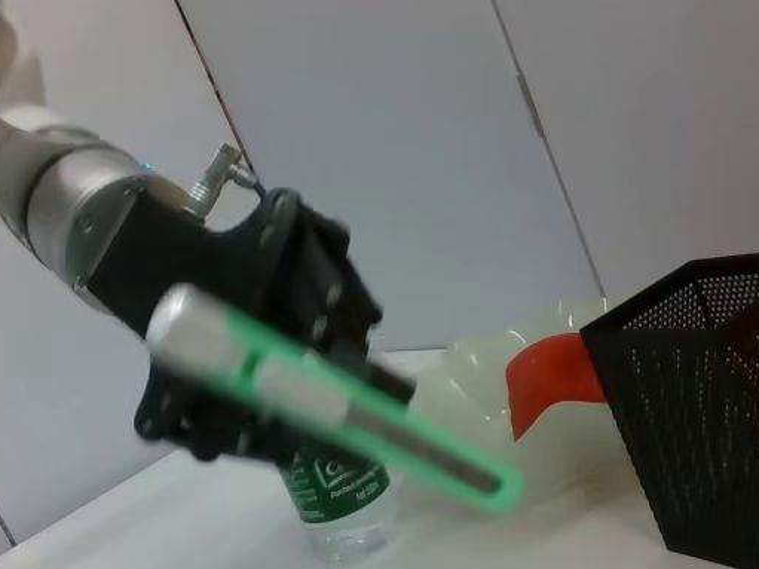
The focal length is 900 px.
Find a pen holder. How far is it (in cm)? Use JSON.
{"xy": [706, 398], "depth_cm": 33.7}
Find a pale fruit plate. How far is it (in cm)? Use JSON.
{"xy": [468, 398], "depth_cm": 61.7}
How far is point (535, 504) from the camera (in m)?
0.495
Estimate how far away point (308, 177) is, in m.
0.927
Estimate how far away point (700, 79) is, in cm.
54.6
